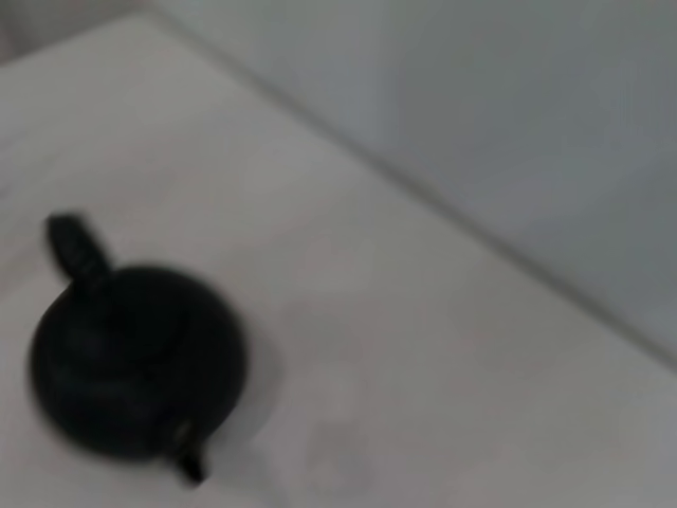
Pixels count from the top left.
Operator: How much distance separates the camera from pixel (x=312, y=16)?
Robot: 52.0 centimeters
Operator: How far away does the teapot near (x=132, y=360) sit from the point where this was shot?
Robot: 34.9 centimeters
Operator: I want to know how far the grey wall near (x=508, y=127) is from the camera.
Robot: 44.3 centimeters
Operator: Find the distance between pixel (x=201, y=60) and the camera.
Robot: 65.0 centimeters
Operator: distance camera pixel (x=492, y=247)
Robot: 49.7 centimeters
Operator: Need the farther of pixel (x=417, y=370) and pixel (x=146, y=380) from the camera.
Robot: pixel (x=417, y=370)
